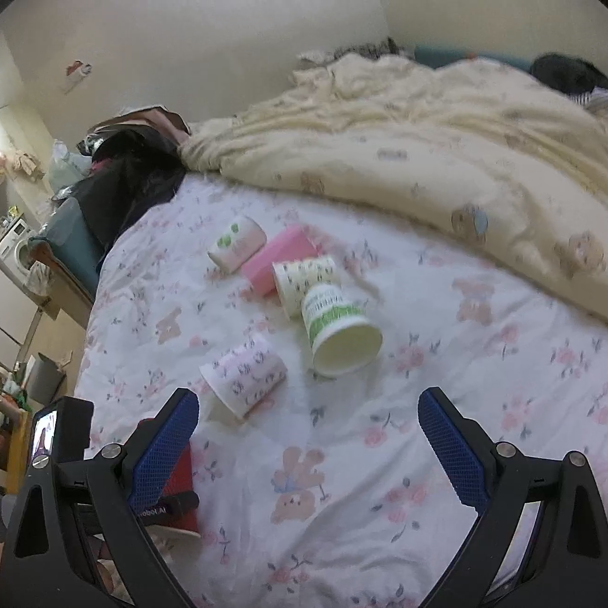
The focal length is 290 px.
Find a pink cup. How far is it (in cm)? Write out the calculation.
Pixel: (292, 245)
Edges: (249, 282), (306, 237)
Size in the image = sqrt((306 - 249)^2 + (282 - 237)^2) = 73 px
Real size ≈ 9.3 cm
Depth = focal length * real size / size in the image = 290 * 9.3 / 73 = 36.9 cm
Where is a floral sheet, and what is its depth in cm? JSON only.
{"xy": [370, 522], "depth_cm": 18.9}
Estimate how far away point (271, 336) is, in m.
0.345
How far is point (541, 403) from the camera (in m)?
0.186
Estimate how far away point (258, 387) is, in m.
0.265
